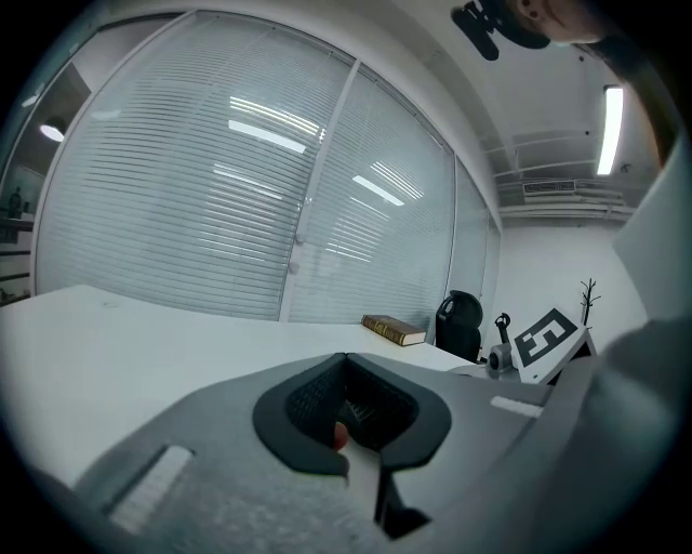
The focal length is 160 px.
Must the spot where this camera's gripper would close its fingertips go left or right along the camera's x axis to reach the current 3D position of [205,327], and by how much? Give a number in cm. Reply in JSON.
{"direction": "left", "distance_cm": 36.1}

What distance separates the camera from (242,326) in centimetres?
39.3

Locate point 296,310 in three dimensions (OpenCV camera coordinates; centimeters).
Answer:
(-18.0, 12.4, 55.9)

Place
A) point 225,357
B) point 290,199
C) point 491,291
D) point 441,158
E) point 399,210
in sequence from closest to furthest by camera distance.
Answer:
point 225,357
point 290,199
point 399,210
point 441,158
point 491,291

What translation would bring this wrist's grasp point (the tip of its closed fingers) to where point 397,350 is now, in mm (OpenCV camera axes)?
(152, 188, 375)

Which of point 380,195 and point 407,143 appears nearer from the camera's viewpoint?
point 380,195

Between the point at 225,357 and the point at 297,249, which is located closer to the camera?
the point at 225,357

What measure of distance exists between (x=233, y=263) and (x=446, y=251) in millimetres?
1260

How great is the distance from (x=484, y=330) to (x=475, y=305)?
237.2 cm

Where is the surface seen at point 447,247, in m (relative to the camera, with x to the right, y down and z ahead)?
(0.736, -0.206, 1.091)

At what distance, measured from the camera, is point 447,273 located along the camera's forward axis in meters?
1.123

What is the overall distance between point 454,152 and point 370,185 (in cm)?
122.7

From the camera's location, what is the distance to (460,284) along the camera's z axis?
1.279m

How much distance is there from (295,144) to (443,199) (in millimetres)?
1053

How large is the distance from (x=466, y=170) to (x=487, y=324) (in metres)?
2.408

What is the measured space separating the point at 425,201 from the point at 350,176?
0.552 meters

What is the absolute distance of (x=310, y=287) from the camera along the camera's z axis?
581 mm

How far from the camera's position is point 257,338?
14.19 inches

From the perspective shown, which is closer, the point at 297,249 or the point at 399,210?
the point at 297,249

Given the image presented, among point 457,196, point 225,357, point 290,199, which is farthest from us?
point 457,196

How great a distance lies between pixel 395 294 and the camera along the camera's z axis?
0.825 m

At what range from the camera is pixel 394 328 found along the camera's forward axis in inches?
22.52

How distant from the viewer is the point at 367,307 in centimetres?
73.1

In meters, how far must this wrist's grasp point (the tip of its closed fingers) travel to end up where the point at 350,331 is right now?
0.498

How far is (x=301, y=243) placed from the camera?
1.733 feet

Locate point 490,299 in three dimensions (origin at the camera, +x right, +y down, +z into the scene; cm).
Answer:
(228.5, 38.7, 211.1)

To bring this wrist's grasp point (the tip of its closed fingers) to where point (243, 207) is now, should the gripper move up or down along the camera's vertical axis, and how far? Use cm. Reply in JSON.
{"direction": "up", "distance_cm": 26.6}
